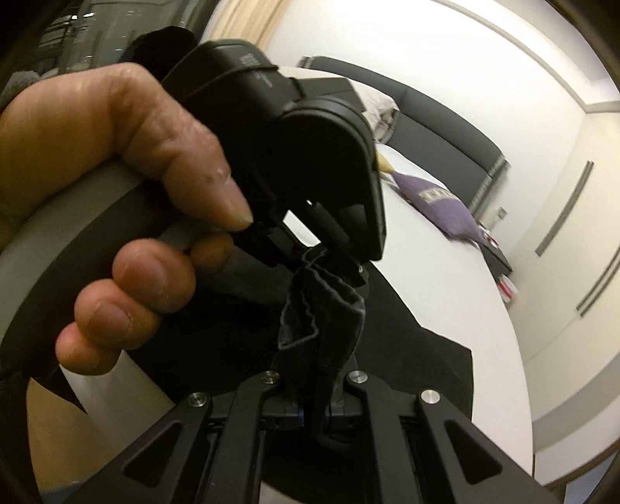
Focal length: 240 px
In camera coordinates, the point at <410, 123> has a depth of 150.4 cm.
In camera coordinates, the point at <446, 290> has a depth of 44.4 cm.
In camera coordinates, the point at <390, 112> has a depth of 136.6 cm.
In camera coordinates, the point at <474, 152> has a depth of 139.0 cm.
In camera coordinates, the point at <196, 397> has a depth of 7.0 cm.
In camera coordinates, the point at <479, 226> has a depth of 157.9 cm.
